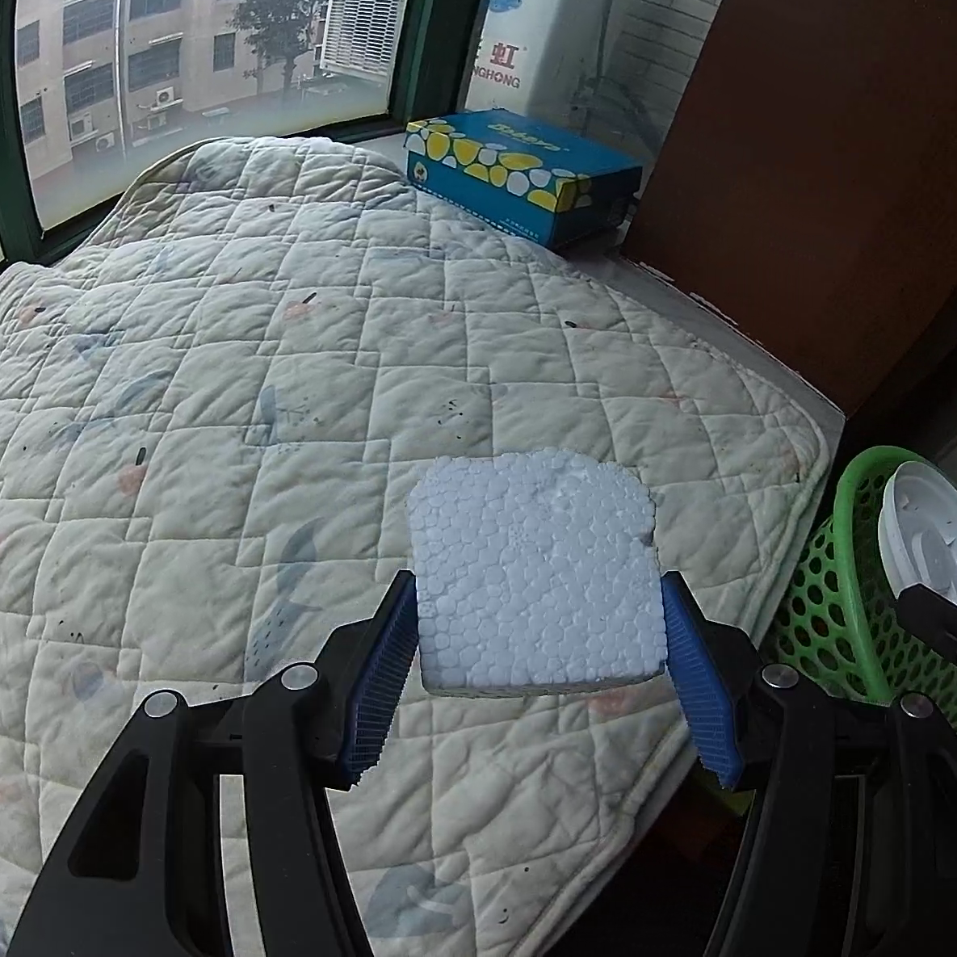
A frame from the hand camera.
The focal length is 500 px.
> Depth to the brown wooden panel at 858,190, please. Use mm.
roughly 309 mm
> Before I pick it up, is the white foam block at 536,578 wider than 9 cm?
no
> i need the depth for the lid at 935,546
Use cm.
roughly 17.6 cm
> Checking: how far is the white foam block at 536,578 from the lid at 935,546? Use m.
roughly 0.198 m
